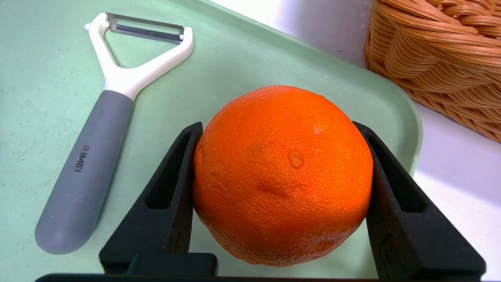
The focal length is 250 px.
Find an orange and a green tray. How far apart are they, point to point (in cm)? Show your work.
Orange: pixel (282, 183), depth ~ 7.4 cm
Green tray: pixel (245, 58), depth ~ 17.0 cm
Gap in the image plane ~ 7.0 cm
Depth gap = 17.0 - 7.4 = 9.6 cm
Straight-line distance = sqrt(gap in the image plane**2 + depth gap**2) = sqrt(7.0**2 + 9.6**2) = 11.9 cm
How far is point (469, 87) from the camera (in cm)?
12.6
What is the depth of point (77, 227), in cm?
12.0
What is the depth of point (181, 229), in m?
0.08
